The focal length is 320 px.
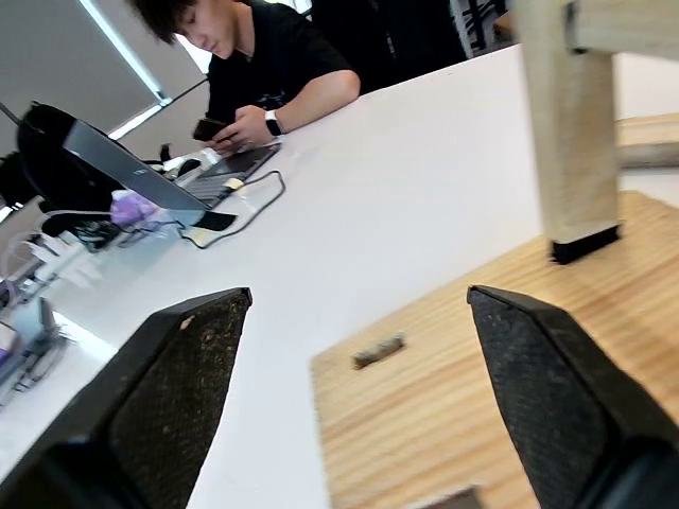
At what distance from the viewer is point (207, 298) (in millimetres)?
85

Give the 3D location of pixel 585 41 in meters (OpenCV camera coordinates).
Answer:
(0.098, -0.097, 0.132)

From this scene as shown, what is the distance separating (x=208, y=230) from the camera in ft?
1.801

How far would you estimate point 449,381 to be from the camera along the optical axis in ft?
0.588

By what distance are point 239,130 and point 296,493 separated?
0.805m

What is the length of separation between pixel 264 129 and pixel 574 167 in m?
0.758

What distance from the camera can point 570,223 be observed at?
18.8cm

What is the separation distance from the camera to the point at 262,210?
0.516 m

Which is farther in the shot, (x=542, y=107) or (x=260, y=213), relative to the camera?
(x=260, y=213)

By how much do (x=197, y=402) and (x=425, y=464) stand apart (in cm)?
12.7

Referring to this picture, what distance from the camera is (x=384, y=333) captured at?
0.747 feet

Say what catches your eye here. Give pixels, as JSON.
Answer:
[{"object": "board", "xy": [477, 362]}]

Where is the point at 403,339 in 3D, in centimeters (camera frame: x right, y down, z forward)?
(3.6, 4.3, 21.5)

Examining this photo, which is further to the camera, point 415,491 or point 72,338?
point 72,338

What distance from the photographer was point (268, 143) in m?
0.796

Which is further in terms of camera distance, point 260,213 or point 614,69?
point 260,213

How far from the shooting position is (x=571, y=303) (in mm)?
180

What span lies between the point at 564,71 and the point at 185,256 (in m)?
0.532
